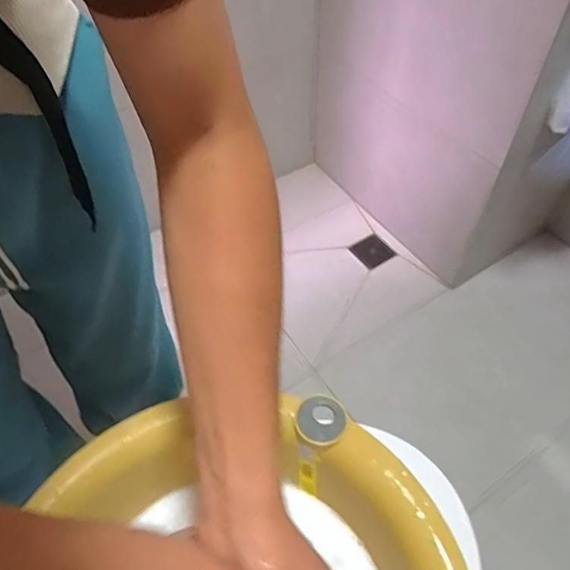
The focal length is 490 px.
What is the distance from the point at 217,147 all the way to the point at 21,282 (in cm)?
28.6

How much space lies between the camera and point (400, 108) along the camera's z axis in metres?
1.112

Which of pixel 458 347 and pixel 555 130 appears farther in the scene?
pixel 458 347

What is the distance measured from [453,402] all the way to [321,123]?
79.9cm

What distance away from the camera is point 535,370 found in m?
1.163

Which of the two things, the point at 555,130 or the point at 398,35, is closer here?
the point at 555,130

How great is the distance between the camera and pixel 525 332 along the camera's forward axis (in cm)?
120.4

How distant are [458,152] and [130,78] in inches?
35.84

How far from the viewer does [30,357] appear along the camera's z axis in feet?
2.080

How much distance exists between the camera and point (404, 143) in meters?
1.152

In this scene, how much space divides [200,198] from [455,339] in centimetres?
105.0

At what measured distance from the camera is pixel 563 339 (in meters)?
1.183

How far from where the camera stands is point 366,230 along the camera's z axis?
1384mm

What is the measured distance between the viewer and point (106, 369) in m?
0.660

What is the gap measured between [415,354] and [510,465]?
0.312 metres

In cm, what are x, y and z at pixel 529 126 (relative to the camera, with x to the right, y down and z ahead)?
(47.7, -31.0, 93.2)

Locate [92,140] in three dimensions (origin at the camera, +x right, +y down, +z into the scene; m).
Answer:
(-0.177, -0.135, 0.451)

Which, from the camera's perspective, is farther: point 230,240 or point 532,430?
point 532,430

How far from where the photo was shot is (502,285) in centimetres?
123.1

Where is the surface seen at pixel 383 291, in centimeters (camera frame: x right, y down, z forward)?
(26.2, 1.4, 129.6)

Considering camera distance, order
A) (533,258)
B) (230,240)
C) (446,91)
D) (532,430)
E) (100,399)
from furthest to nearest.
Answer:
(533,258) > (532,430) > (446,91) > (100,399) > (230,240)

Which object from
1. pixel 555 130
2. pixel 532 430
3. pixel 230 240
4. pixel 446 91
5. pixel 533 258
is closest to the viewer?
pixel 230 240

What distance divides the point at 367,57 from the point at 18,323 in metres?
0.927
